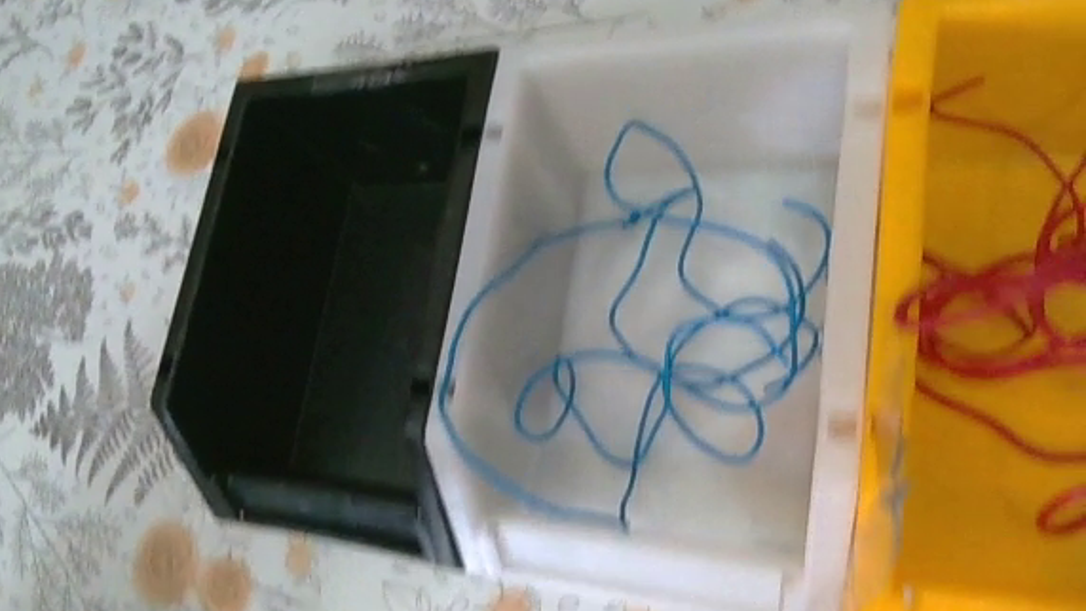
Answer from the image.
Side to side, the width of the white bin located at (771,109) is about 0.118m.
The real-world distance between the white bin located at (771,109) and the yellow bin located at (974,446) is approximately 0.128m.
In the real world, the longest dimension of the white bin located at (771,109) is about 0.175m.
